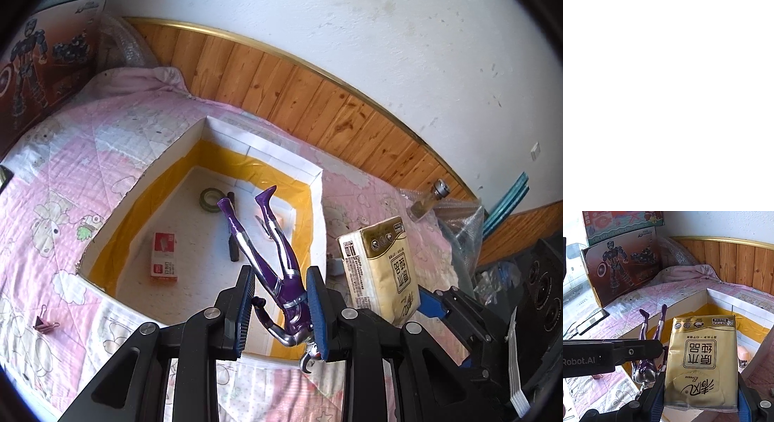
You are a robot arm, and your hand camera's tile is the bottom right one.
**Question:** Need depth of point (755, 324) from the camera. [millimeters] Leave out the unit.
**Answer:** 329

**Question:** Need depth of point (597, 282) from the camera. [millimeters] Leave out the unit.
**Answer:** 702

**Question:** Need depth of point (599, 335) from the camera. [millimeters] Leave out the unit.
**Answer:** 562

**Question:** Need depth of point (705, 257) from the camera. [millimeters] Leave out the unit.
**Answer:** 754

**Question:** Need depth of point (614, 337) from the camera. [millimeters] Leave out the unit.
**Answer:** 529

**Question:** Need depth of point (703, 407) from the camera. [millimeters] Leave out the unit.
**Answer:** 83

